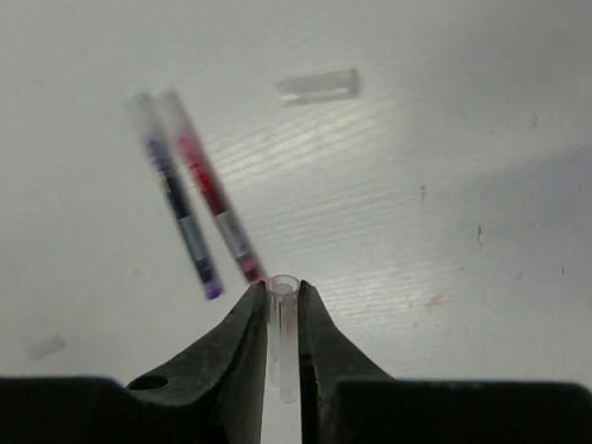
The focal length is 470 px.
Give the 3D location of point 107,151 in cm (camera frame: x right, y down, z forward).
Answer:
(-12.9, -4.8, 32.3)

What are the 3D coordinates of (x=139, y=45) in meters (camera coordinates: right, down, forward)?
(-0.096, -0.108, 0.291)

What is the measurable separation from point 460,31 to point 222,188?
160 mm

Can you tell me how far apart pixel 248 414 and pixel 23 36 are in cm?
33.7

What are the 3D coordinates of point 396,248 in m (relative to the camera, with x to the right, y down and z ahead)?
(0.056, 0.015, 0.262)

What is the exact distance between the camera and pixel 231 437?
73 millimetres

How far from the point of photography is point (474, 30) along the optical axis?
219 mm

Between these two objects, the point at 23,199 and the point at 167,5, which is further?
the point at 23,199

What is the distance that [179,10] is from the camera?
27.4cm

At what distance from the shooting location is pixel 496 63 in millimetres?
219

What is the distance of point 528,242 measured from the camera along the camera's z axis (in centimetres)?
23.4

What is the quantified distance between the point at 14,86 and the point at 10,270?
15.9 cm

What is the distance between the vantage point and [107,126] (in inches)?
12.50

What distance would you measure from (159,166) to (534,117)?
0.221 metres

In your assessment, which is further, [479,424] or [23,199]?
[23,199]

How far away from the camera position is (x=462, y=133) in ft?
0.763

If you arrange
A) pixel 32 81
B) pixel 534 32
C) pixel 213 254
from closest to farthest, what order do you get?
pixel 534 32
pixel 213 254
pixel 32 81

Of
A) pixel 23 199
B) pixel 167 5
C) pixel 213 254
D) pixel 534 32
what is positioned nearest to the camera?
pixel 534 32

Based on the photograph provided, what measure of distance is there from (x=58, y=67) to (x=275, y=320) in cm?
26.9

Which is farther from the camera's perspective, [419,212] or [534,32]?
[419,212]

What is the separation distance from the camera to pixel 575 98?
0.210 meters

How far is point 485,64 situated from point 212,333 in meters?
0.189

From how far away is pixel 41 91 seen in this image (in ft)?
1.091
